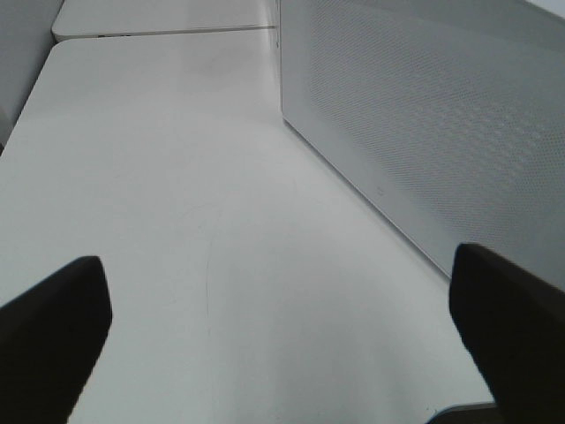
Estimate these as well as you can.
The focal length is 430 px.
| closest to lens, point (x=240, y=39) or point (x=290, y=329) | point (x=290, y=329) |
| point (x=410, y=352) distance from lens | 36.6 centimetres |
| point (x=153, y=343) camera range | 37.6 centimetres |
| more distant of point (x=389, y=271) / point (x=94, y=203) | point (x=94, y=203) |
